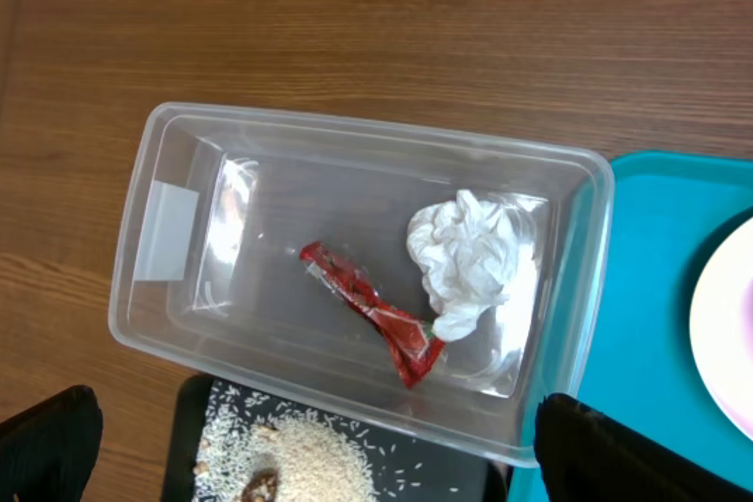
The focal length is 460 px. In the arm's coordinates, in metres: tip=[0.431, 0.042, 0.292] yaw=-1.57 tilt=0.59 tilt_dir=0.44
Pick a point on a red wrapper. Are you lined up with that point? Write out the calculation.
Red wrapper: at (413, 346)
Going straight down, the gripper lands at: (413, 318)
Error right in the picture: about 0.000 m
Error up in the picture: about -0.022 m
Picture right, in the arm's axes = (cos(yaw), sin(yaw)) = (cos(-1.57), sin(-1.57)) = (0.001, -1.000)
Picture up, in the arm's axes = (-sin(yaw), cos(yaw)) = (1.000, 0.001)
Move = error right * picture right + error up * picture up = 0.000 * (0.001, -1.000) + (-0.022) * (1.000, 0.001) = (-0.022, 0.000) m
New position = tip + move = (0.431, 0.042) + (-0.022, 0.000) = (0.409, 0.042) m
Length of the move = sqrt((-0.022)^2 + 0.000^2) = 0.022 m
Lined up (within 0.02 m)? 0.022 >= 0.02, so no
